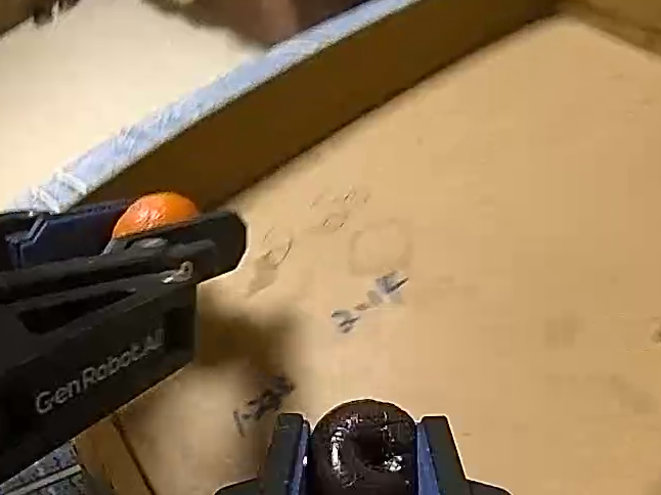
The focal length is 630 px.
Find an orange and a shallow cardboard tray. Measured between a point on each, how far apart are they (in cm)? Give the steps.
Orange: at (162, 208), depth ≈ 18.3 cm
Shallow cardboard tray: at (560, 208), depth ≈ 22.1 cm
Gap across the image ≈ 13.3 cm
Depth gap = 22.1 − 18.3 = 3.8 cm
Total distance = √(gap across the image² + depth gap²) = √(13.3² + 3.8²) = 13.8 cm
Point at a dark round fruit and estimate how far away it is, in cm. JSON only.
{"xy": [361, 448], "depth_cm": 11.4}
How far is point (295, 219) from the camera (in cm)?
24.0
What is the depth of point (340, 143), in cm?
26.7
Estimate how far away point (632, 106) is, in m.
0.25
